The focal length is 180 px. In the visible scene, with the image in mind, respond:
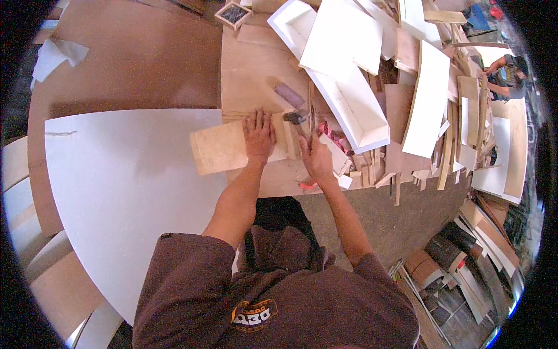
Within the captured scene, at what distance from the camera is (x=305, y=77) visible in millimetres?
553

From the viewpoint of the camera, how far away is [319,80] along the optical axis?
1.498 feet

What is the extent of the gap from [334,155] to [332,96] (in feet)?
0.675

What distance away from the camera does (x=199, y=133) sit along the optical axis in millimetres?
543

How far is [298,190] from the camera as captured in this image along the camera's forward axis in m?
0.625

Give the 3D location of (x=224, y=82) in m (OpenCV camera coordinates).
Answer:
(-0.176, -0.289, 0.538)

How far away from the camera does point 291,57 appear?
530 mm

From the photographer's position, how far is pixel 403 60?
1.332 feet

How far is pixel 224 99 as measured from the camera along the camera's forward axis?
0.549m

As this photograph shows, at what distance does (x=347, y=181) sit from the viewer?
626 mm

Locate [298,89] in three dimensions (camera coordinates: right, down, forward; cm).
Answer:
(7.3, -26.3, 55.8)

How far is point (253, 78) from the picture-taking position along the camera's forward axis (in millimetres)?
540

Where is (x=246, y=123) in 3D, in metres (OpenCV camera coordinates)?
(-0.094, -0.139, 0.542)

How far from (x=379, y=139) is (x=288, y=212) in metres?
0.372
